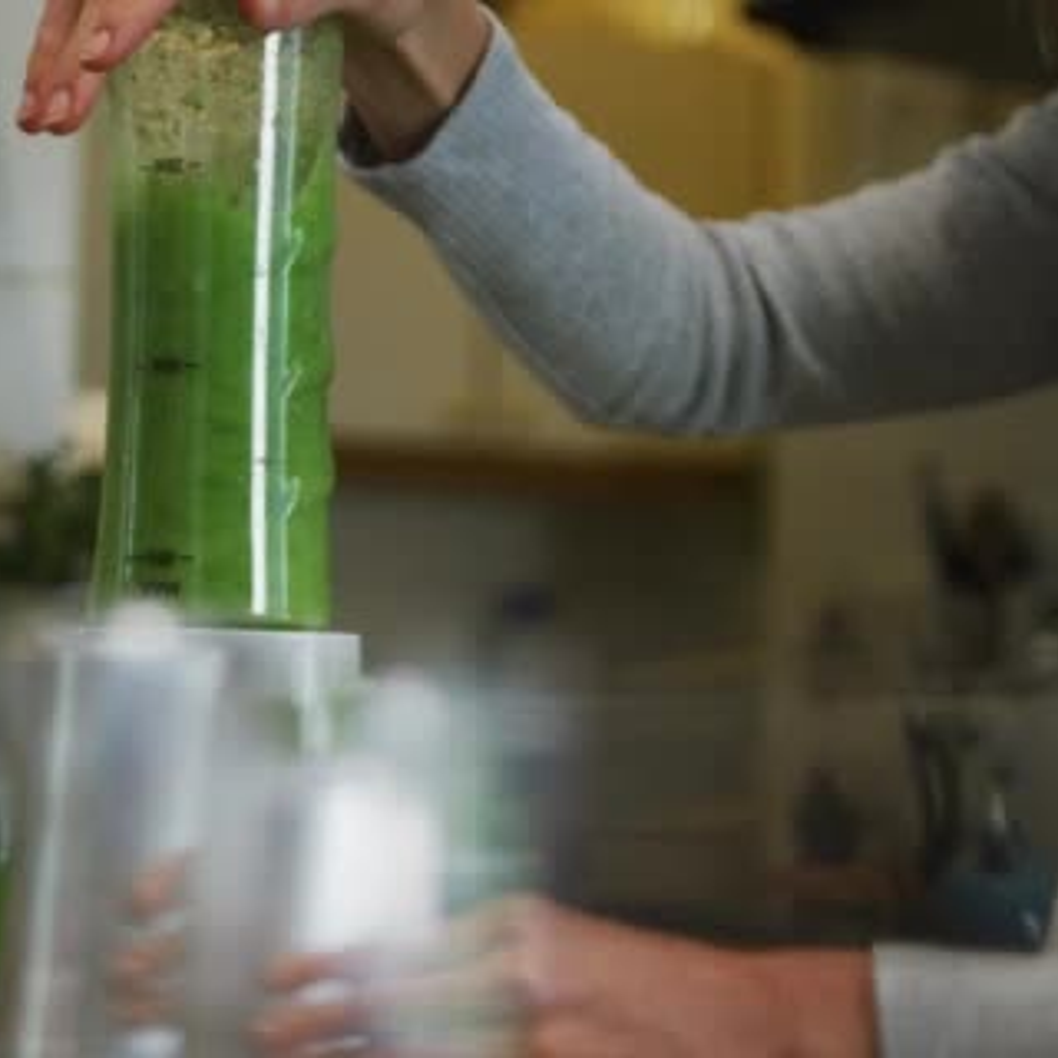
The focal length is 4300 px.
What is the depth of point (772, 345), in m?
2.15
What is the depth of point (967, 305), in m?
2.15
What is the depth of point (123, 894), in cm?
121.1
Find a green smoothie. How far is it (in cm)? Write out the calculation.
Pixel: (223, 385)
Endpoints: (216, 623), (229, 140)
Span in the image = sqrt((229 - 216)^2 + (623 - 140)^2) = 483 px
Real span ≈ 18.4 cm
Depth = focal length * real span / span in the image = 4300 * 18.4 / 483 = 163.8 cm
